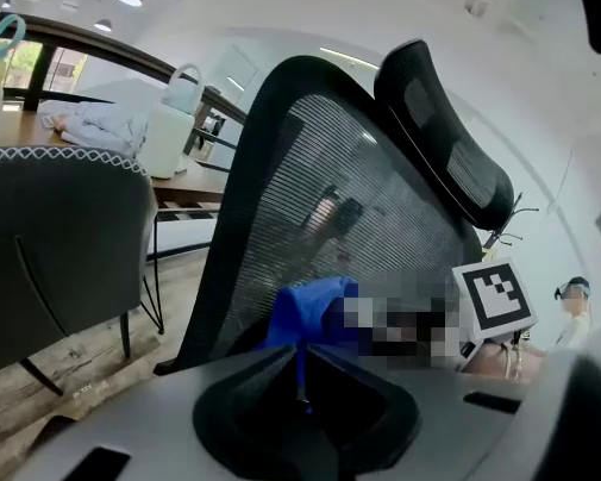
Operator: For my depth test, please say which of pixel x=220, y=336 and pixel x=250, y=364 is the farther object.
Robot: Probably pixel x=220, y=336.
Operator: Is pixel x=273, y=245 less than 8 cm out from the lens? Return a boolean.
Robot: false
Operator: Depth comparison between pixel x=357, y=219 and pixel x=156, y=174: which is farther?
Robot: Farther: pixel x=156, y=174
Operator: Between pixel x=273, y=245 and pixel x=248, y=305, what's the distance?
Robot: Close to 7.7 cm.
Operator: How much distance separates the camera from pixel x=248, y=305?
Robot: Roughly 19.7 cm.
Operator: Is distance camera to pixel x=185, y=241 smaller than 200 cm? Return a boolean.
Robot: true
